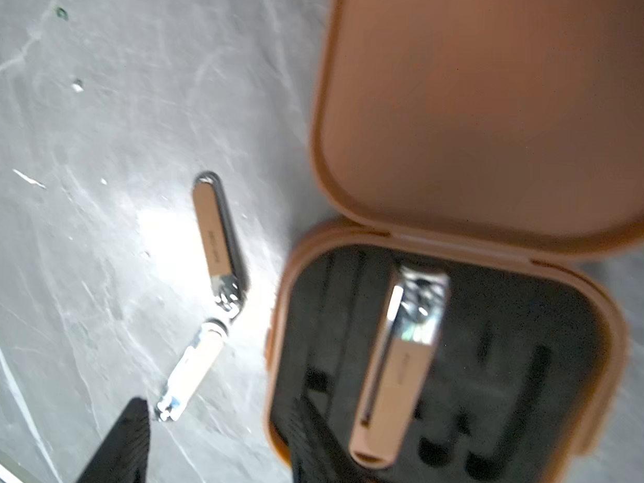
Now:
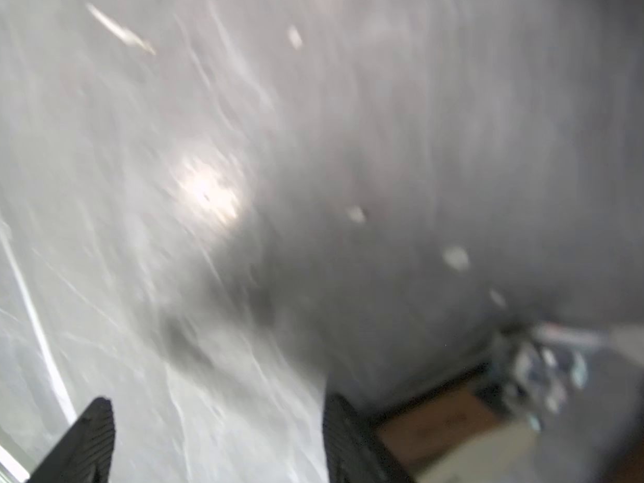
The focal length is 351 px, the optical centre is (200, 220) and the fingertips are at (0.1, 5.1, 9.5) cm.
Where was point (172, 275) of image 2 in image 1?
[69, 299]
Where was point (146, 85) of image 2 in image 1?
[43, 203]
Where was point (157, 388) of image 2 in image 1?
[72, 372]
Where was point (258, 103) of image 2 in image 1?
[94, 208]
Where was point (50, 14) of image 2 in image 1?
out of view
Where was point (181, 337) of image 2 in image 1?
[80, 334]
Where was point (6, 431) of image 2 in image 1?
out of view
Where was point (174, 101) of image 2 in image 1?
[57, 209]
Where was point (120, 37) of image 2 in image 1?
[29, 182]
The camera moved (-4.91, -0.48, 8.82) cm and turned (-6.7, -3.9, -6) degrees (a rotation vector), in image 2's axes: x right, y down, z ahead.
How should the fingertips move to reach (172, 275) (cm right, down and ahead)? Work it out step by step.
Match in image 1: (69, 299)
Lens distortion: small
Corrected for the turn = (69, 299) rotated by (6.7, 3.9, 6) degrees = (92, 243)
Disparity in x = 92 - 172 = -80 px
Pixels from centre = 92 - 200 = -108 px
Depth = (focal length * move right - pixels from centre * move ahead) / disparity = (351 * (-4.91) - (-108) * 8.82) / (-80) = (-1723.41 - (-952.56)) / (-80) = -770.85 / (-80) = 9.6 cm
Right of the camera = (x - centre x) * depth / focal length = (172 - 200) * 9.6 / 351 = -0.8 cm
Down from the camera = (y - centre y) * depth / focal length = (275 - 220) * 9.6 / 351 = 1.5 cm
Offset = (right, down, depth) - fingertips = (-0.8, 1.5, 9.6) - (0.1, 5.1, 9.5) = (-0.9, -3.6, 0.1) cm
Between the fingers? no
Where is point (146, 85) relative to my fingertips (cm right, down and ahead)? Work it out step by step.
Match in image 1: (43, 203)
Lens distortion: small
Corrected for the turn = (43, 203) rotated by (6.7, 3.9, 6) degrees = (73, 148)
Disparity in x = 73 - 146 = -73 px
Pixels from centre = 73 - 200 = -127 px
Depth = (focal length * move right - pixels from centre * move ahead) / disparity = (351 * (-4.91) - (-127) * 8.82) / (-73) = (-1723.41 - (-1120.14)) / (-73) = -603.27 / (-73) = 8.3 cm
Right of the camera ~ -1.3 cm
Down from the camera ~ -3.0 cm
Offset = (right, down, depth) - fingertips = (-1.3, -3.0, 8.3) - (0.1, 5.1, 9.5) = (-1.4, -8.1, -1.2) cm
Between the fingers? no
